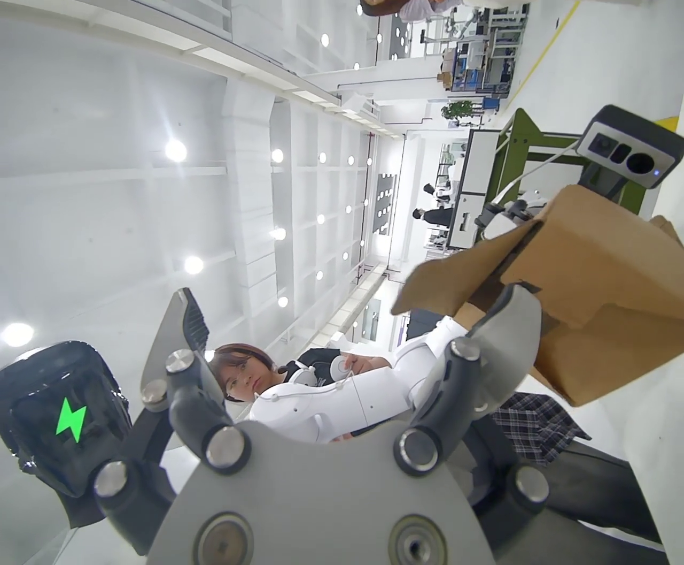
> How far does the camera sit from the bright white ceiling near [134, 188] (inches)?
It's roughly 131.8 in from the lens.
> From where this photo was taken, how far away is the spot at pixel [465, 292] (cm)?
That's 13.6 cm.
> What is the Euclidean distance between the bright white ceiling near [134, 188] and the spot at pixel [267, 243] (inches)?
Best guess: 85.8 in.
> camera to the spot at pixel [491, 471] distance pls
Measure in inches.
The camera is 2.7 in from the spot at pixel [491, 471].
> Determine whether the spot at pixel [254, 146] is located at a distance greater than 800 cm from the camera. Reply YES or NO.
NO.
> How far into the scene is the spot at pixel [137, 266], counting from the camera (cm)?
The spot at pixel [137, 266] sits about 358.5 cm away.
